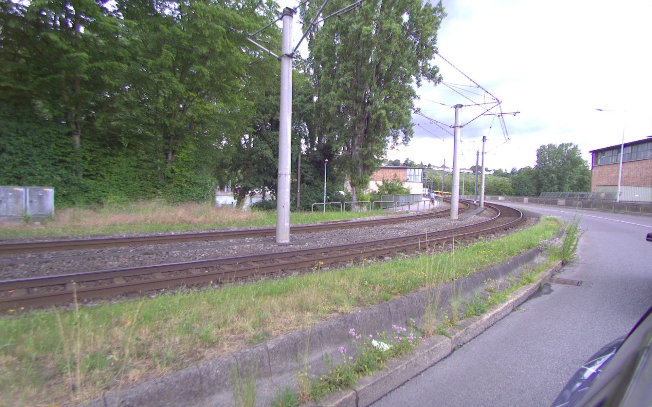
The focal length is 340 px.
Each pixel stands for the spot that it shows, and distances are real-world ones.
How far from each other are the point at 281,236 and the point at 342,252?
6.92 feet

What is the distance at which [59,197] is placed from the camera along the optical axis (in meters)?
13.9

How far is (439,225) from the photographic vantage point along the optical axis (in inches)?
638

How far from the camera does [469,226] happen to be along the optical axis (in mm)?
16554

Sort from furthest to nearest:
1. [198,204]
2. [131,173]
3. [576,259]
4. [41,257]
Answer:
1. [198,204]
2. [131,173]
3. [576,259]
4. [41,257]

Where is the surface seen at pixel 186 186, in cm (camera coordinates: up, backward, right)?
(65, -1730, -692)

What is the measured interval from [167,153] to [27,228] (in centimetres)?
727

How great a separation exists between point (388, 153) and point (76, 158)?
18974 mm

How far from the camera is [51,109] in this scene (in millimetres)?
13035

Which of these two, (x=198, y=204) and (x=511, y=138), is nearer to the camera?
(x=198, y=204)

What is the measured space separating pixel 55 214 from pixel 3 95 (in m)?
4.46

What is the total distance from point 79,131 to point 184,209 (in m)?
5.35

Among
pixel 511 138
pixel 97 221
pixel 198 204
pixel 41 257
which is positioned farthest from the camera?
pixel 511 138

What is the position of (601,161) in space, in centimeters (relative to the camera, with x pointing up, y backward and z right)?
(584, -5334, 4426)

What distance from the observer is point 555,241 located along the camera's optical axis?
28.7 ft

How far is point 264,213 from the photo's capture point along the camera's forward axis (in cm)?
1648

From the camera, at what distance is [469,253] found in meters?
7.15

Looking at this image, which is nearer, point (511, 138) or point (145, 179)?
point (145, 179)

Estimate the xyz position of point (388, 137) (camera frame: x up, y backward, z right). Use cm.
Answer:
(457, -2554, 508)

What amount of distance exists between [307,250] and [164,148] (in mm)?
11777

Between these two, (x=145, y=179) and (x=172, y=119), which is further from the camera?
(x=145, y=179)

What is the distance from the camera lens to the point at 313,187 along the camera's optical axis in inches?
1101

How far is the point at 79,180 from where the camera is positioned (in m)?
14.4
